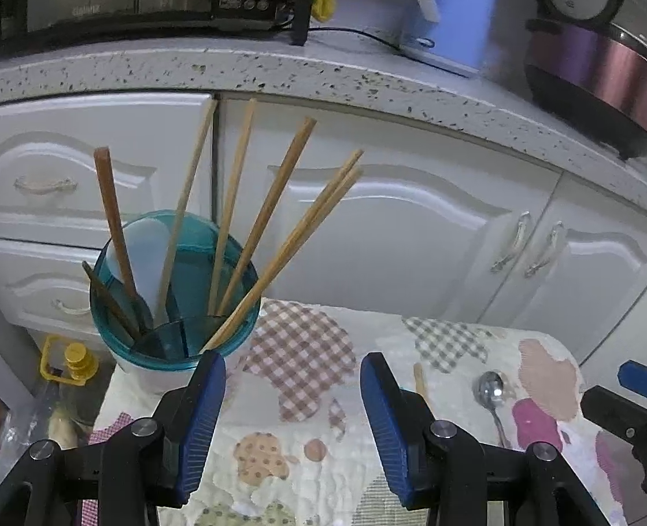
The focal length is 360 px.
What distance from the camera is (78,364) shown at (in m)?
0.440

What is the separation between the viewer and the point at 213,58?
284mm

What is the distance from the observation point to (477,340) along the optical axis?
413 millimetres

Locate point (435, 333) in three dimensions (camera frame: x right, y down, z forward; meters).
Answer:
(0.135, 0.083, 0.410)

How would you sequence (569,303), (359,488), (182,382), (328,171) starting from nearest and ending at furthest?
1. (182,382)
2. (359,488)
3. (328,171)
4. (569,303)

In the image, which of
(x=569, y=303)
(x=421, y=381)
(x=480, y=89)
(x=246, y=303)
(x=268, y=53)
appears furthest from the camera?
(x=569, y=303)

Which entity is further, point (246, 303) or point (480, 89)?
point (480, 89)

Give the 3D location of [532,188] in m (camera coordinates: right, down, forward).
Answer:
(0.281, -0.100, 0.410)

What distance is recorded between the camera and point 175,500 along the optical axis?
59mm

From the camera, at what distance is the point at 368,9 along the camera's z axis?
614 mm

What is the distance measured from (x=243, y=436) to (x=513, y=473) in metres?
0.258

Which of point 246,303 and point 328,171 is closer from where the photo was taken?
point 246,303

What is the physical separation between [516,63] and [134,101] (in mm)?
829

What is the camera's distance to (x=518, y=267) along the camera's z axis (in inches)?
19.77

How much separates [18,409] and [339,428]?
0.779 meters

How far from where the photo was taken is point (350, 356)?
363 mm

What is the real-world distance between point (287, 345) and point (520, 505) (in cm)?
31.1

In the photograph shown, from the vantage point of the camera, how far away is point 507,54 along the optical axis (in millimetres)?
664

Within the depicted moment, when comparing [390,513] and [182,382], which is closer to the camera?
[182,382]

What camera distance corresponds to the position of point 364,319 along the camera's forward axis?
1.323ft

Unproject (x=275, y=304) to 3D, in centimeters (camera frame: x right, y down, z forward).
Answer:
(-5.4, 4.6, 39.5)

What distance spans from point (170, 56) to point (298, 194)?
0.213 metres

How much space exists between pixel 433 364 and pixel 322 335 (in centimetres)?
13.1
